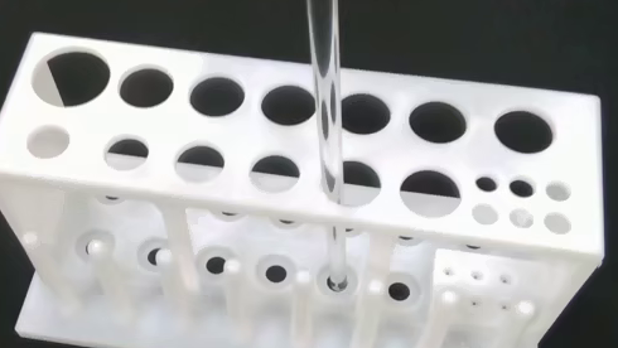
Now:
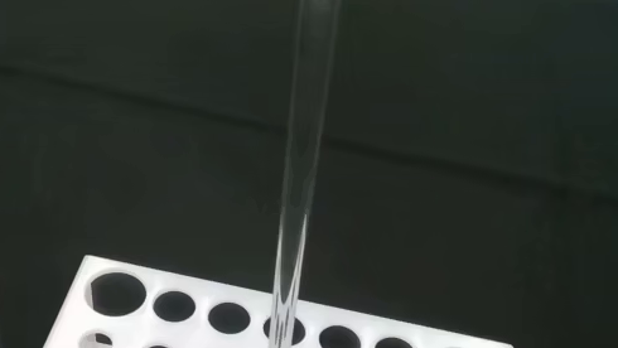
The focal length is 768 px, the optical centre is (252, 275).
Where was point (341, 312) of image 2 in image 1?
[363, 74]
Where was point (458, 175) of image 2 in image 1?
out of view
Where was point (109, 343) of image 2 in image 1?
[65, 140]
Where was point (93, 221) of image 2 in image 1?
[71, 2]
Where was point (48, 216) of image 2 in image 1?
[17, 1]
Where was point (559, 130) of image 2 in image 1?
out of view
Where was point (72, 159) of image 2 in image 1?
out of view
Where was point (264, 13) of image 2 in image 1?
out of view
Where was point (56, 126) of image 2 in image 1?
out of view
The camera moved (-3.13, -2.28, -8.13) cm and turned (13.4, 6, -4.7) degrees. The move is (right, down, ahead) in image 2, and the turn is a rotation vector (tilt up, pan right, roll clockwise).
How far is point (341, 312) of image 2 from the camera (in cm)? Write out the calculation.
Match in image 1: (363, 74)
Lens distortion: small
With the camera's turn undone = (363, 74) rotated by (-13.4, -6, 4.7) degrees = (288, 265)
Shift in x = 288 - 341 = -53 px
Pixels from centre = 288 - 252 = 36 px
Depth = (focal length * move right - pixels from centre * move ahead) / shift = (768 * (-3.13) - 36 * (-8.13)) / (-53) = (-2403.84 - (-292.68)) / (-53) = -2111.16 / (-53) = 39.8 cm
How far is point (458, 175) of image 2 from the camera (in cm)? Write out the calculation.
Match in image 1: out of view, so can't triangulate
Depth: about 61.2 cm
